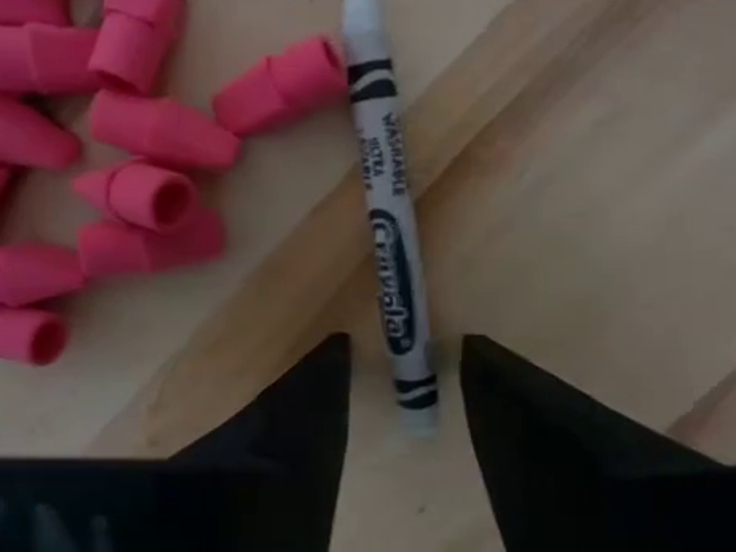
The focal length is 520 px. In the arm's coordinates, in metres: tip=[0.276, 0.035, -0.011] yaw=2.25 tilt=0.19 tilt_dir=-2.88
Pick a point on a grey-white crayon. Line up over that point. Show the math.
Grey-white crayon: pixel (388, 217)
Spot straight below the gripper: (410, 359)
Gap right in the picture ≈ -0.006 m
Gap up in the picture ≈ 0.031 m
Picture right, in the arm's axes = (cos(yaw), sin(yaw)) = (cos(2.25), sin(2.25)) = (-0.628, 0.778)
Picture up, in the arm's axes = (-sin(yaw), cos(yaw)) = (-0.778, -0.628)
Move = gap right * picture right + gap up * picture up = -0.006 * (-0.628, 0.778) + 0.031 * (-0.778, -0.628) = (-0.020, -0.024) m
Target = tip + move = (0.276, 0.035) + (-0.020, -0.024) = (0.256, 0.011) m
Distance to move = sqrt((-0.020)^2 + (-0.024)^2) = 0.031 m
Already lined up (within 0.02 m)? 0.031 >= 0.02, so no
